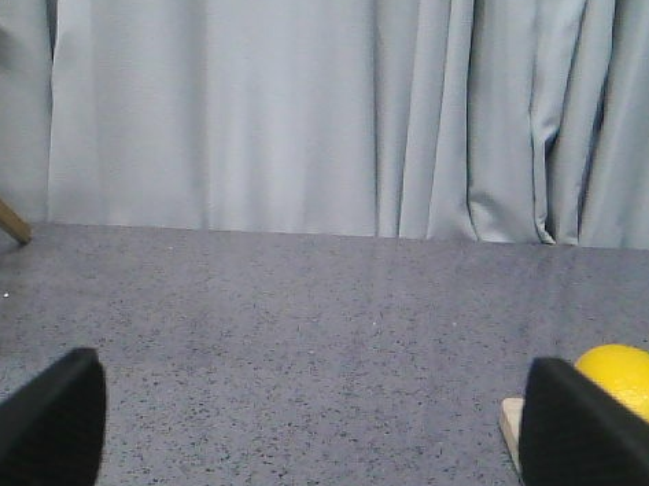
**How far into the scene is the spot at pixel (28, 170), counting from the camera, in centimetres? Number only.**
76.1

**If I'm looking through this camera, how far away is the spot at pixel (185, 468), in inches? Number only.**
16.8

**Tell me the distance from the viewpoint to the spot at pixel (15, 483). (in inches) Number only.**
3.1

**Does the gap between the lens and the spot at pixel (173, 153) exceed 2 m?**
No.

